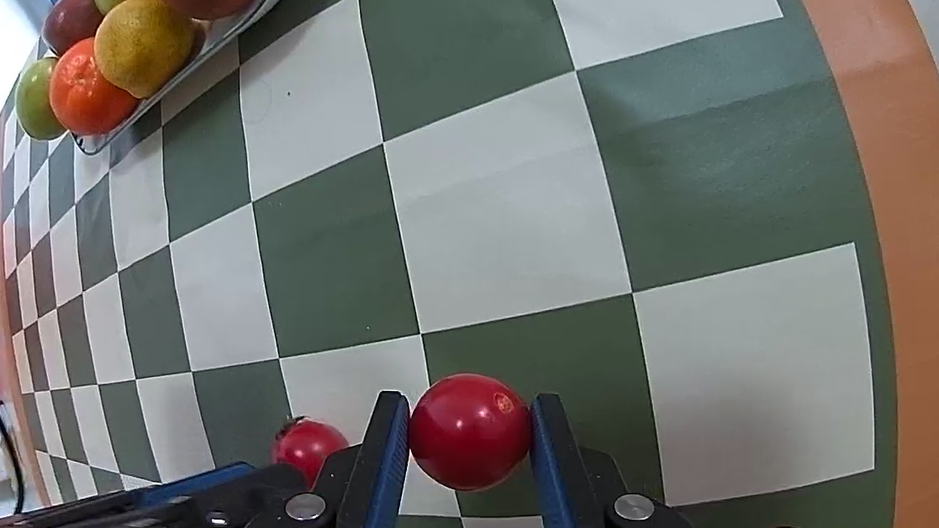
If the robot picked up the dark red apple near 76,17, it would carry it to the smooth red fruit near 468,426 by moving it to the right in the frame.
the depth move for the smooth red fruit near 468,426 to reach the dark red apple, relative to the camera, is farther
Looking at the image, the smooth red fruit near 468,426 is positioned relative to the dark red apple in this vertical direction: down.
